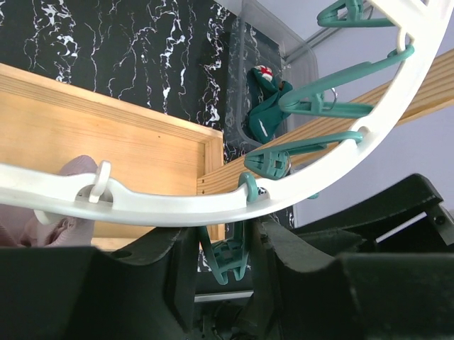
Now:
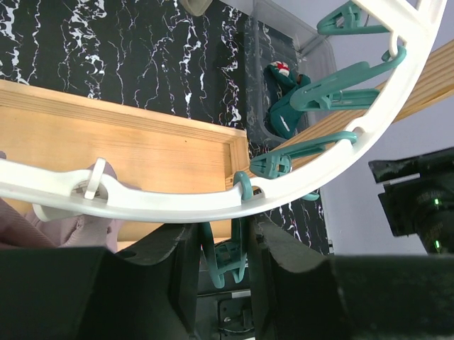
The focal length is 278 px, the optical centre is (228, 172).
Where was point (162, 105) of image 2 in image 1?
[137, 97]
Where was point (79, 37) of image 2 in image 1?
[52, 15]
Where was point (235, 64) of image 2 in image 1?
[218, 63]
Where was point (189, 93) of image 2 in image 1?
[168, 88]
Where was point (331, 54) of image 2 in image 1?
[315, 64]
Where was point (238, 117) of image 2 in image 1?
[216, 118]
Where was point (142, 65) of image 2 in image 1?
[120, 53]
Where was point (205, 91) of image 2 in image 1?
[185, 87]
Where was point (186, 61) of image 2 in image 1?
[167, 55]
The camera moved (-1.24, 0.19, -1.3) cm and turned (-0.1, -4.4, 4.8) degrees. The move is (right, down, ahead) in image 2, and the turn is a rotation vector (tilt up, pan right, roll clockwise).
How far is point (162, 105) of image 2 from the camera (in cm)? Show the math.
Same point in image 1: (137, 97)
Lens distortion: small
Corrected for the turn = (137, 97) rotated by (0.1, 4.4, -4.8) degrees = (154, 105)
Disparity in x = 154 − 162 = -8 px, too small to triangulate
Depth by eye ≈ 55.6 cm
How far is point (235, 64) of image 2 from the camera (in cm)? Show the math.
Same point in image 1: (218, 63)
Lens distortion: small
Corrected for the turn = (218, 63) rotated by (0.1, 4.4, -4.8) degrees = (230, 63)
Disparity in x = 230 − 235 = -5 px, too small to triangulate
Depth by eye ≈ 71.2 cm
